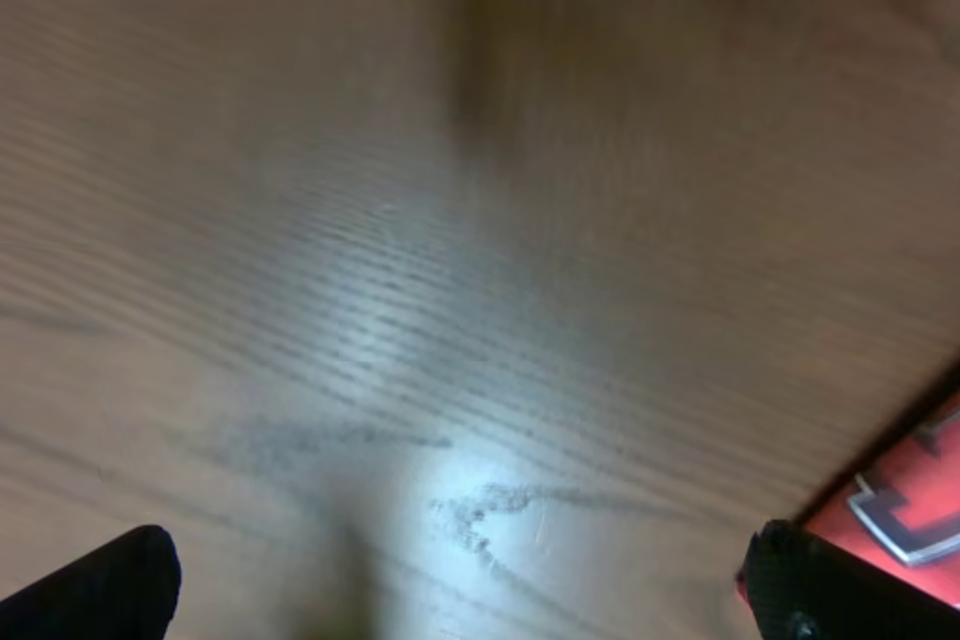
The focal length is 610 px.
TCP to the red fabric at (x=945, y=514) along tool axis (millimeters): 89
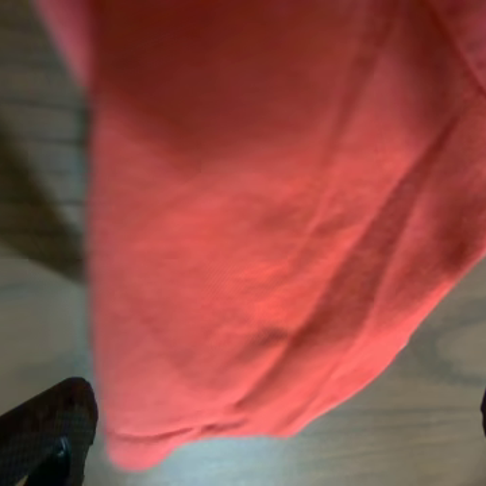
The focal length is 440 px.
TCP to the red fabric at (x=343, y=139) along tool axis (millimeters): 26
